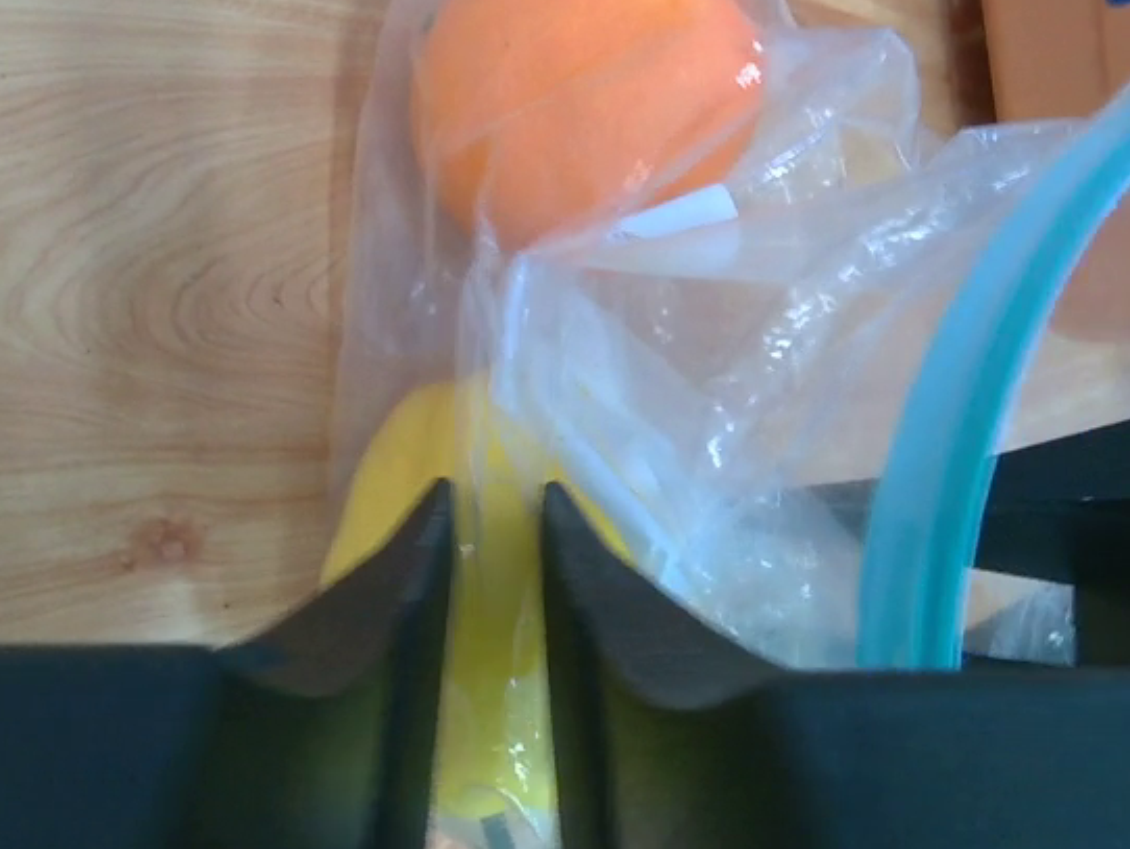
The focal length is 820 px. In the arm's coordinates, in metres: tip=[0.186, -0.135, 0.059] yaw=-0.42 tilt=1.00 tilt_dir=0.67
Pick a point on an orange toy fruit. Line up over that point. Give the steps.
Orange toy fruit: at (586, 69)
Spot straight below the gripper: (361, 470)
Offset right in the picture ≈ 0.029 m
Offset up in the picture ≈ 0.087 m
Picture right, in the arm's axes = (cos(yaw), sin(yaw)) = (cos(-0.42), sin(-0.42)) = (0.913, -0.408)
Picture up, in the arm's axes = (-sin(yaw), cos(yaw)) = (0.408, 0.913)
Move = offset right · picture right + offset up · picture up = 0.029 · (0.913, -0.408) + 0.087 · (0.408, 0.913) = (0.062, 0.068) m
Goal = tip + move = (0.186, -0.135) + (0.062, 0.068) = (0.248, -0.067) m
Length of the move = √(0.062² + 0.068²) = 0.092 m
Lined up already (within 0.02 m)? 0.092 ≥ 0.02, so no
